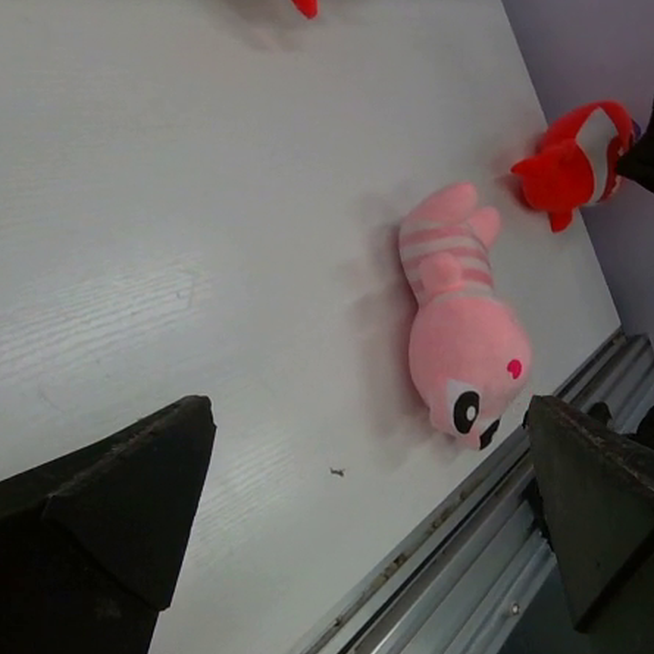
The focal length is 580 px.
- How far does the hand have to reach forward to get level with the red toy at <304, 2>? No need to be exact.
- approx. 33 centimeters
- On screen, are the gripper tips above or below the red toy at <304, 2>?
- below
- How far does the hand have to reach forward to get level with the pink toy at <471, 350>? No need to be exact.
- approx. 16 centimeters
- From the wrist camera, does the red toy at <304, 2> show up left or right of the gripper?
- left
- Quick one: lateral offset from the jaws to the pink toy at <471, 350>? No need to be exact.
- right: 6 centimeters
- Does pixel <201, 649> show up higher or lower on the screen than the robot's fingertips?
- lower
